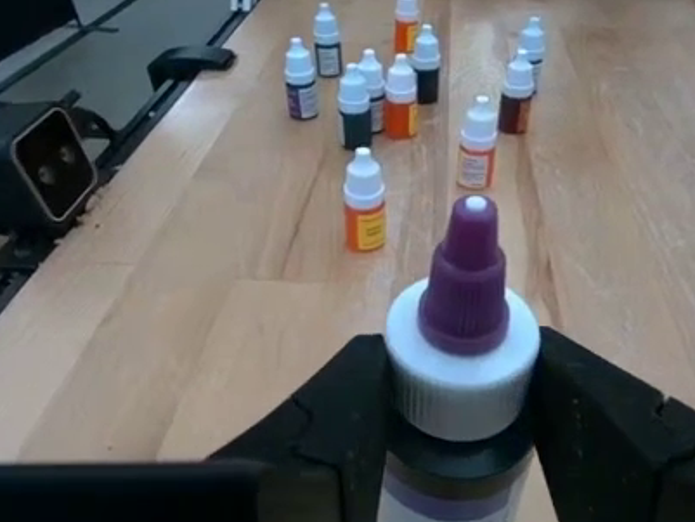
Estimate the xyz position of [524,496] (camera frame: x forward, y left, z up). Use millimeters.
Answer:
(173, -56, -74)

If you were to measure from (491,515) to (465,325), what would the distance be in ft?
0.12

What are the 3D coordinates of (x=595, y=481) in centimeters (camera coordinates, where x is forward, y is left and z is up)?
(7.3, -3.4, -3.0)

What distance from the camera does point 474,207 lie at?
84mm

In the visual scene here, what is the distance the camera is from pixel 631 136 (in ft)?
1.08

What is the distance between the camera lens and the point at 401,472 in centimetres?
9.7

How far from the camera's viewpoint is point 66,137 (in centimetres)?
28.4

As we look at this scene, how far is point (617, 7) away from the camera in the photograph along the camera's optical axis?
0.50 metres

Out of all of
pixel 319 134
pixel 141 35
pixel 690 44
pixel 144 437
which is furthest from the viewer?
pixel 141 35

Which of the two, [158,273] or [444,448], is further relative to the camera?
[158,273]

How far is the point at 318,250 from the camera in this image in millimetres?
268

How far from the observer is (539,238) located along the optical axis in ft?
0.86

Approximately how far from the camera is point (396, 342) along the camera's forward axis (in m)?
0.10

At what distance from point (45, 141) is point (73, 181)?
0.02 metres

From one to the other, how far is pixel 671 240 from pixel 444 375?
22.1 centimetres

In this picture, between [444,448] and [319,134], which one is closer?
[444,448]

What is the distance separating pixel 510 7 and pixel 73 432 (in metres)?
0.50

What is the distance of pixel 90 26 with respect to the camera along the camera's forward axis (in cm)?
302.3

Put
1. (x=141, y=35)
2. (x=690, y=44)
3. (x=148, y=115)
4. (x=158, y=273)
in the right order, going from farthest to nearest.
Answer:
1. (x=141, y=35)
2. (x=690, y=44)
3. (x=148, y=115)
4. (x=158, y=273)

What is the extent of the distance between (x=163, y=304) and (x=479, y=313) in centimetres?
18.9

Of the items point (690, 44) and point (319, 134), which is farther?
point (690, 44)

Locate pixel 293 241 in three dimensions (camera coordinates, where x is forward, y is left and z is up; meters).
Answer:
(0.274, 0.025, 0.009)

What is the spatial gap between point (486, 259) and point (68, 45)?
3240mm
